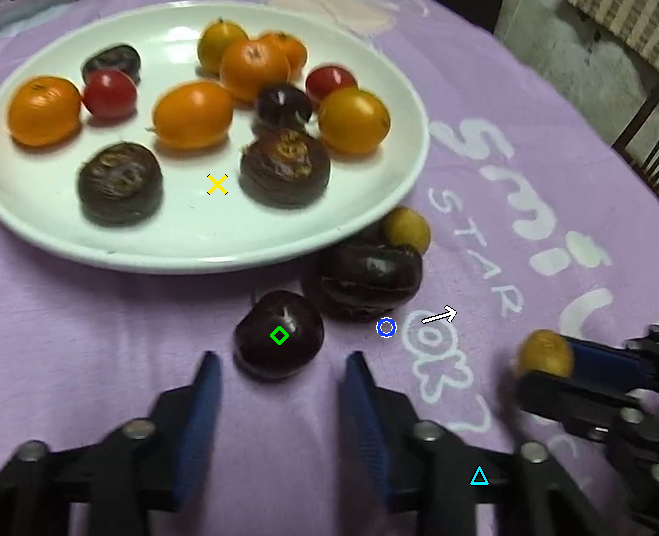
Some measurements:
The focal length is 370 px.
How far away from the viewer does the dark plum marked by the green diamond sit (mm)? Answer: 115
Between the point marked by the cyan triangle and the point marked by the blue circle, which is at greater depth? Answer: point marked by the blue circle
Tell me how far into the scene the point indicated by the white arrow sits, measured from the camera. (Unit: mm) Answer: 162
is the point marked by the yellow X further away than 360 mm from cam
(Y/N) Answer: N
